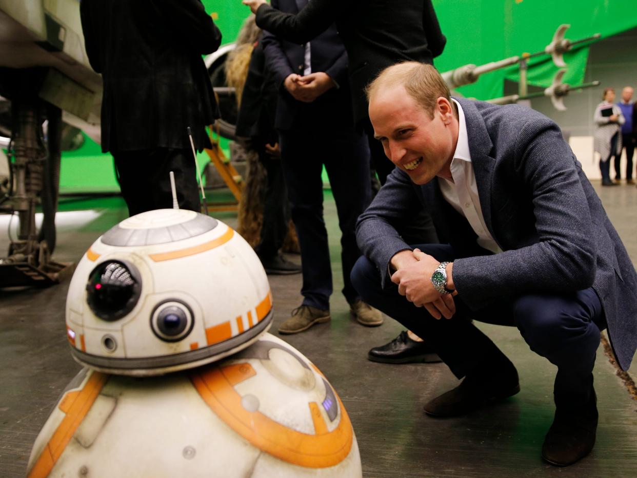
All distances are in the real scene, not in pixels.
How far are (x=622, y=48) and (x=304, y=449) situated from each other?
13.4m

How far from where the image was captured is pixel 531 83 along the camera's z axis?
741 cm

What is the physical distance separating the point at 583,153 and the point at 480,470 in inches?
403

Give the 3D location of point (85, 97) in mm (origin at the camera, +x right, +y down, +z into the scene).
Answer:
(-1418, -860, 3592)

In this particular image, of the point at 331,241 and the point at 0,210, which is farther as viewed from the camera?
the point at 0,210

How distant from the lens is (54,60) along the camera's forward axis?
10.0ft

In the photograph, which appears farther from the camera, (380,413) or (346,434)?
(380,413)

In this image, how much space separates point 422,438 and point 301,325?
0.92 m

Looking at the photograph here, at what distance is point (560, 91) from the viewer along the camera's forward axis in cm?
701

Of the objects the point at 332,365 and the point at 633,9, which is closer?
the point at 332,365

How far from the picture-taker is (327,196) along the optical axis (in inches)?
315

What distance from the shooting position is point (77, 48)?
3076mm

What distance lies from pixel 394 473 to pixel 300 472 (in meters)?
0.48

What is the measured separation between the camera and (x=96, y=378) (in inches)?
42.6

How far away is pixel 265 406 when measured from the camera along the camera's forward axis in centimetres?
103

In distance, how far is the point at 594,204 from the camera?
1.39 m

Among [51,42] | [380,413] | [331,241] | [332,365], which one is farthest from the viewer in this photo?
[331,241]

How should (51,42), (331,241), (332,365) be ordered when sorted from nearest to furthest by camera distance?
(332,365) < (51,42) < (331,241)

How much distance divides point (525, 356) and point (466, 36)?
572cm

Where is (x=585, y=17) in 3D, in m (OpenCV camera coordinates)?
(3.30, -2.74, 7.30)

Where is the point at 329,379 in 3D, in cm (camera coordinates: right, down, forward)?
(4, 46, 194)

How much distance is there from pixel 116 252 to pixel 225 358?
10.8 inches

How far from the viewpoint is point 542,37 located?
7211 mm
